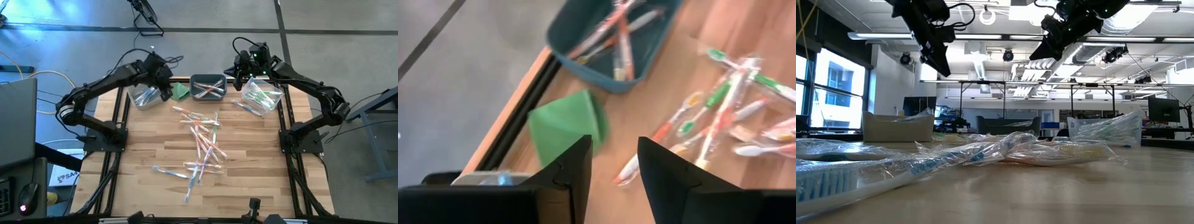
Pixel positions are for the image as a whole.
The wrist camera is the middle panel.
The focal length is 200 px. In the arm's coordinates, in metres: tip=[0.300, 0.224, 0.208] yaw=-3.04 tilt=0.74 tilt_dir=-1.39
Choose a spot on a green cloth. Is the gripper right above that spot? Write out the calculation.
Green cloth: pixel (564, 124)
Where the gripper would land: (615, 177)
Error right in the image ≈ -0.072 m
Error up in the image ≈ 0.072 m
Image right, in the arm's axes = (cos(yaw), sin(yaw)) = (cos(-3.04), sin(-3.04)) = (-0.995, -0.101)
Image up, in the arm's axes = (-sin(yaw), cos(yaw)) = (0.101, -0.995)
Move = error right × image right + error up × image up = -0.072 × (-0.995, -0.101) + 0.072 × (0.101, -0.995) = (0.079, -0.064) m
Target = tip + move = (0.300, 0.224) + (0.079, -0.064) = (0.379, 0.160) m
Length of the move = √(0.079² + (-0.064)²) = 0.102 m
Lined up (within 0.02 m)? 0.102 ≥ 0.02, so no
